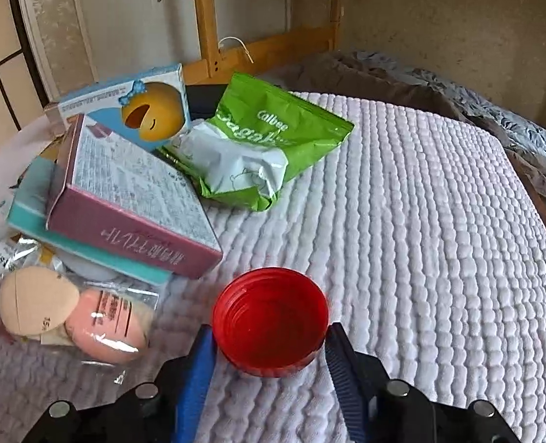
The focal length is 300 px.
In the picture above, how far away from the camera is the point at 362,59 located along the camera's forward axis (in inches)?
62.99

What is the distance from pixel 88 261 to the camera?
11.9 cm

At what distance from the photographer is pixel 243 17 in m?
1.769

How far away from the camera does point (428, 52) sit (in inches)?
67.98

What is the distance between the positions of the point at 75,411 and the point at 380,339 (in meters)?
0.128

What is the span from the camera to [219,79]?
4.231 feet

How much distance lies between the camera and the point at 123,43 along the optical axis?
1.217m

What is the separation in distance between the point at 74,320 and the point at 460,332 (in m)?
0.186

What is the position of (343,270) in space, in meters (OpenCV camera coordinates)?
(0.038, 0.026, 0.157)

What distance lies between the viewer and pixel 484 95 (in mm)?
1640

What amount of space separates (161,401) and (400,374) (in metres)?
0.104

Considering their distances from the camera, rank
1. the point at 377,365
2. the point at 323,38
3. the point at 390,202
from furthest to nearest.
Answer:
the point at 323,38
the point at 390,202
the point at 377,365

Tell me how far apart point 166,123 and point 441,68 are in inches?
90.01

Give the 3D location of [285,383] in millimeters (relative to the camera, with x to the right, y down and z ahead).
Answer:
(5, 69, 116)

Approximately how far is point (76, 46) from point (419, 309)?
5.202 feet

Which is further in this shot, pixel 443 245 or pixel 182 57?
pixel 182 57

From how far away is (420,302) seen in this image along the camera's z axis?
0.141 m

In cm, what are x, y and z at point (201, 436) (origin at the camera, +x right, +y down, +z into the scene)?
(-3.0, 8.8, 9.8)

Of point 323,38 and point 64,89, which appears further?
point 323,38

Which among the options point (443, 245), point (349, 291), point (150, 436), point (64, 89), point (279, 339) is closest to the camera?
point (150, 436)

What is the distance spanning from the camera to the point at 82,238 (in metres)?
0.100

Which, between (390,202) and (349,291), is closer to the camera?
(349,291)

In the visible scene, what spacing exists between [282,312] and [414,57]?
7.763 ft
